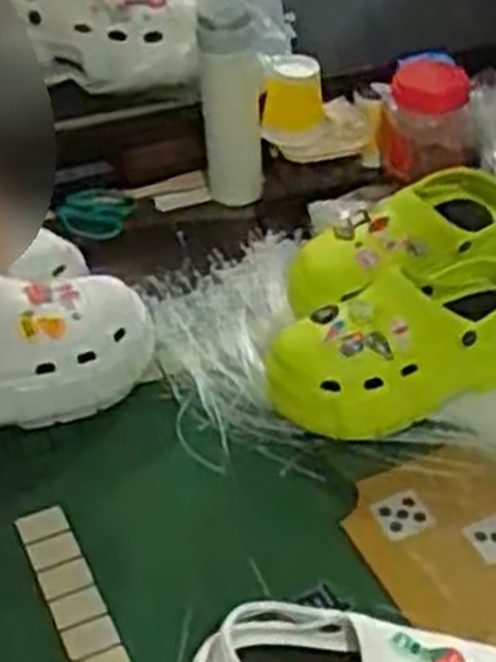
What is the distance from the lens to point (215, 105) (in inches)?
45.80

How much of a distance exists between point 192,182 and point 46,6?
0.24 m

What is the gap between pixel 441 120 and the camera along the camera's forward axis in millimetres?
1164

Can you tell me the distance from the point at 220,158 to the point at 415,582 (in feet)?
1.88

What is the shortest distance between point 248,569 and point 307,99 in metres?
0.55

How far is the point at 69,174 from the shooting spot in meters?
1.19

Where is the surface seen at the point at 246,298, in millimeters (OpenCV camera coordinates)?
(-1, -32, 1044)

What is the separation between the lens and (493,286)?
0.94 metres

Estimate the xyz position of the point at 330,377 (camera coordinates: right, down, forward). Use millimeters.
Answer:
(70, 39, 863)

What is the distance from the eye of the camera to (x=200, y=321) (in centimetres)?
101.3

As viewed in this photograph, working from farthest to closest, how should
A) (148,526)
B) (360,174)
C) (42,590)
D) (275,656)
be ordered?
1. (360,174)
2. (148,526)
3. (42,590)
4. (275,656)

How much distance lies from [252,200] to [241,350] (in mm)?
270

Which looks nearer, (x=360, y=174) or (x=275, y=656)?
(x=275, y=656)

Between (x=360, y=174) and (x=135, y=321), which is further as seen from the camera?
(x=360, y=174)

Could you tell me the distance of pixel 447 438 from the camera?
2.938 feet

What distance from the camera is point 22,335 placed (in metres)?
0.91

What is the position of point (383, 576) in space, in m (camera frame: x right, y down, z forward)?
(0.110, 0.199, 0.823)

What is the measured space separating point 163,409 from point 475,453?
277mm

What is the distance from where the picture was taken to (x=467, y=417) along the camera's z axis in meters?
0.90

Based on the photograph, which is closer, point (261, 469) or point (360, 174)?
point (261, 469)

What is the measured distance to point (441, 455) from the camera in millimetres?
885

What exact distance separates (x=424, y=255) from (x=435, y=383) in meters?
0.14

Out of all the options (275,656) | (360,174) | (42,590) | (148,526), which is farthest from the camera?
(360,174)
